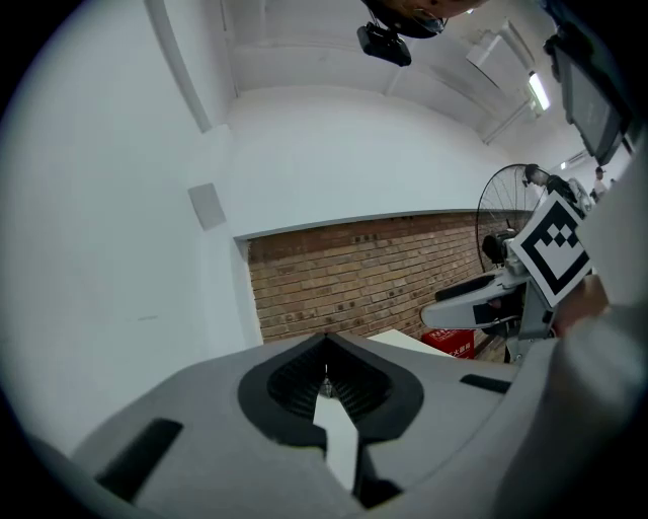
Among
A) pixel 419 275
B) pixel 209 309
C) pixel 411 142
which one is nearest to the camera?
pixel 209 309

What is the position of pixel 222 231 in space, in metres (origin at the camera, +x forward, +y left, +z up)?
(0.724, 0.541, 0.132)

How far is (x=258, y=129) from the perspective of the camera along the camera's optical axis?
93.1cm

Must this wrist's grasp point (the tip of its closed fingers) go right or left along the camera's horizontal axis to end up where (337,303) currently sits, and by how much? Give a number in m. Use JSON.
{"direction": "right", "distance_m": 0.080}

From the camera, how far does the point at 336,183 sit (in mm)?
916

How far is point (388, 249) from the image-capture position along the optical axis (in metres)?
1.043

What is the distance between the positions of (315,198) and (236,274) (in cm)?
62.1

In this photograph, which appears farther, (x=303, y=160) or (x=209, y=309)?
(x=303, y=160)

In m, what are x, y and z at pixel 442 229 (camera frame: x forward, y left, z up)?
(1.161, -1.078, 0.241)

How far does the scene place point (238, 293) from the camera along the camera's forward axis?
71.8 cm

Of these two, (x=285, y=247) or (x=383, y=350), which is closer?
(x=383, y=350)

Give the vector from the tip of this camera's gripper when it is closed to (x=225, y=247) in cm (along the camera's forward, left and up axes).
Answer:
(60.1, 51.7, 9.7)

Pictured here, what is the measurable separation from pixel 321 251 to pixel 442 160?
1.572 meters

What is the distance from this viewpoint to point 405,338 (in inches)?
23.98

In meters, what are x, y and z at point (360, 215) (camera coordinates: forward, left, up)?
(0.900, -0.229, 0.250)

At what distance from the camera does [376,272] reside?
99.7 cm

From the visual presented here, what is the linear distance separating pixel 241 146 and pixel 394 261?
1.382 metres

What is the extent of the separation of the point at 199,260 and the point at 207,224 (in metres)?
0.199

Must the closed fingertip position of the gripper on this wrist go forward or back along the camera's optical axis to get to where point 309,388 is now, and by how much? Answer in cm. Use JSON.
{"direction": "back", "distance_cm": 2.9}

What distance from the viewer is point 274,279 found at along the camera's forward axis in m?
0.910

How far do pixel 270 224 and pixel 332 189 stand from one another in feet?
1.430

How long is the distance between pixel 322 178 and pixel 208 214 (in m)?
0.698

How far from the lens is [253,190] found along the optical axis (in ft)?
2.729

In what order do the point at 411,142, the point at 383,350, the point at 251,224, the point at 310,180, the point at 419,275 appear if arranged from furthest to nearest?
the point at 411,142, the point at 419,275, the point at 310,180, the point at 251,224, the point at 383,350

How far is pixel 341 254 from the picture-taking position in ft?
3.258

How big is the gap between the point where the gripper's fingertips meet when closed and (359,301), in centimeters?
89.6

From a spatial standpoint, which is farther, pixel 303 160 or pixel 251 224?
pixel 303 160
